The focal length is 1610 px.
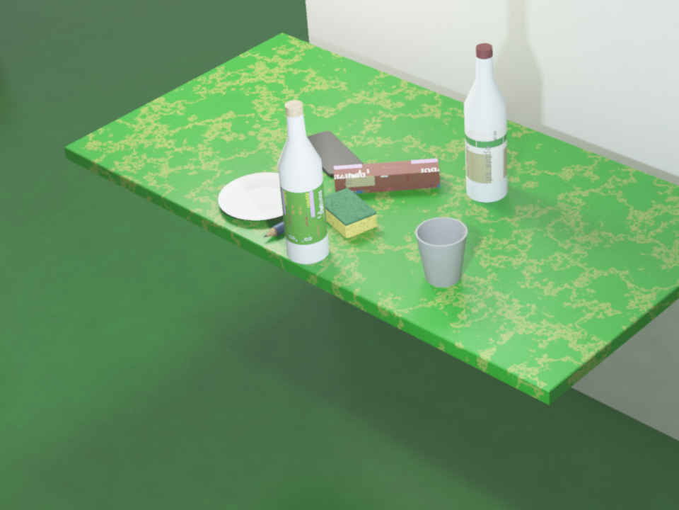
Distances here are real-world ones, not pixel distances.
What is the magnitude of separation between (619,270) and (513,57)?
660mm

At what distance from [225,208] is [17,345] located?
1.091 m

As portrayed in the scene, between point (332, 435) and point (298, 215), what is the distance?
86.8 cm

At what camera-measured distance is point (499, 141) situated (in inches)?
114.65

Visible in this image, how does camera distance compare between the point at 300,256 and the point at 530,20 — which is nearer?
the point at 300,256

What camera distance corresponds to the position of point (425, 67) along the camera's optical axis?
11.354 ft

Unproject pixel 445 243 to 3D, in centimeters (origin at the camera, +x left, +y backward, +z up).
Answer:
(-18.5, -279.4, 2.0)

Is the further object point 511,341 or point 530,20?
point 530,20

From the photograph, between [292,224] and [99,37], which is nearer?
[292,224]

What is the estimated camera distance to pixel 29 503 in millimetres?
3416

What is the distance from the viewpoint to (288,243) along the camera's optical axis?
9.343ft

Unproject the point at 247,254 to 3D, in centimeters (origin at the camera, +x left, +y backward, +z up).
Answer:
(23.7, -412.9, 0.1)

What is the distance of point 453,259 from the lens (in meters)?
2.730

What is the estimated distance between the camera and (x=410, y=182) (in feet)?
9.911

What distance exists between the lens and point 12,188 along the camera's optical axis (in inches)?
176.31

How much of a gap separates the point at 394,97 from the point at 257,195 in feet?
1.455

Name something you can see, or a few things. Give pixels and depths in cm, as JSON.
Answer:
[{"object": "sponge", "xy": [349, 213], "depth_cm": 291.7}, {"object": "phone", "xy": [332, 151], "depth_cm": 314.8}]

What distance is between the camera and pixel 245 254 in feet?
13.549
